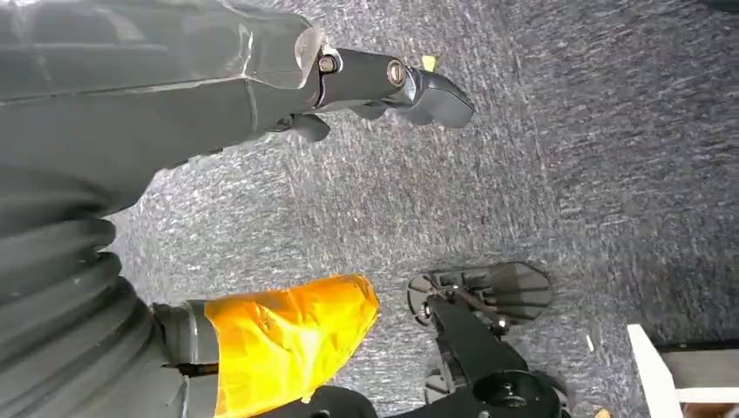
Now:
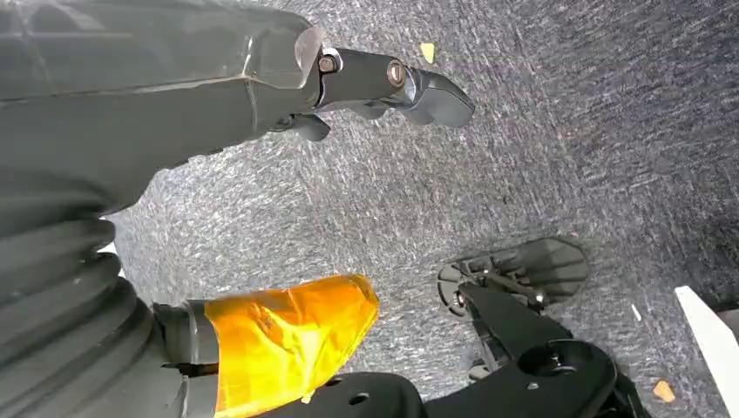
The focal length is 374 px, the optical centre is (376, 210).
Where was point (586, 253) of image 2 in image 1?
[551, 282]
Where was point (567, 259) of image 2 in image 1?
[533, 284]
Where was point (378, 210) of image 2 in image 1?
[359, 212]
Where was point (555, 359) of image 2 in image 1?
[508, 388]
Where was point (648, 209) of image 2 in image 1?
[614, 248]
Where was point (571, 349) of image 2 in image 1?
[523, 382]
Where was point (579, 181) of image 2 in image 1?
[555, 212]
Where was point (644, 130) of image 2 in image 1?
[621, 173]
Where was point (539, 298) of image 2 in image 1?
[502, 323]
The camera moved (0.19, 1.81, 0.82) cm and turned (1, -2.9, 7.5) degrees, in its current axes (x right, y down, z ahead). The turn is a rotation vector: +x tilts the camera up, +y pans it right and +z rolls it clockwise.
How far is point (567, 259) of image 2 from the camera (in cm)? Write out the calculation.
In image 1: (533, 284)
Lens distortion: small
Without the rotation = (533, 284) rotated by (-1, 2.9, -7.5) degrees = (565, 270)
Shift in y = 270 − 259 = 11 px
Pixels from centre = 270 − 210 = 60 px
Depth = (focal length × move down − pixels from centre × move ahead) / shift = (374 × 1.81 − 60 × 0.82) / 11 = (676.94 − 49.2) / 11 = 627.74 / 11 = 57.1 cm
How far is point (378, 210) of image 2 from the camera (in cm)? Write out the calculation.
In image 1: (359, 212)
Lens distortion: small
Without the rotation = (359, 212) rotated by (-1, 2.9, -7.5) degrees = (379, 219)
Shift in y = 219 − 210 = 9 px, too small to triangulate
Estimated depth ≈ 74.0 cm
